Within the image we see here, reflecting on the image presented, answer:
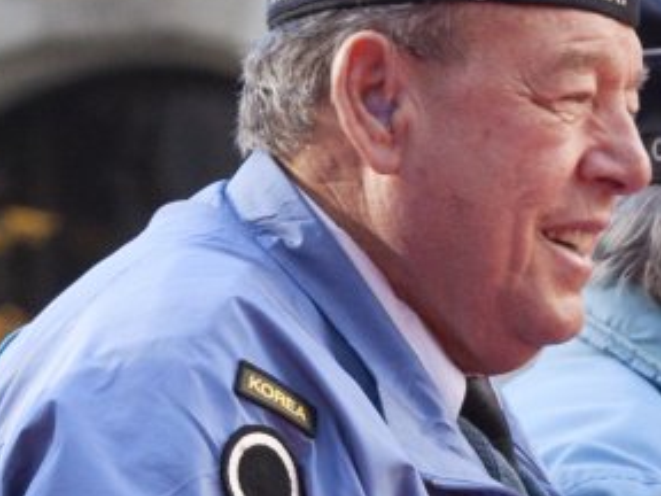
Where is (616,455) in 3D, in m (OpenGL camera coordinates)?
(0.32, -0.24, -6.27)

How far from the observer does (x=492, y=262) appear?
17.3 ft

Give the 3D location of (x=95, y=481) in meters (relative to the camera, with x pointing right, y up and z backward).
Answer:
(-0.20, -0.20, -4.78)

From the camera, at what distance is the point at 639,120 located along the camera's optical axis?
6848 millimetres

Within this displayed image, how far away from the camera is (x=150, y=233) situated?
5.29 meters

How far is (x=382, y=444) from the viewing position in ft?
16.4

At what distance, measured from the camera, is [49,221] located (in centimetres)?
1963

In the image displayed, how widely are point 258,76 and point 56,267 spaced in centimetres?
1632

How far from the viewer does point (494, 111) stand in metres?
5.27

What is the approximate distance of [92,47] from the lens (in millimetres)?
21661

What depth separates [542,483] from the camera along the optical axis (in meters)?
5.45

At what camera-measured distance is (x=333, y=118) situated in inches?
209

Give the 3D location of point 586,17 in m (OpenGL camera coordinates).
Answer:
(0.25, 0.22, -5.35)
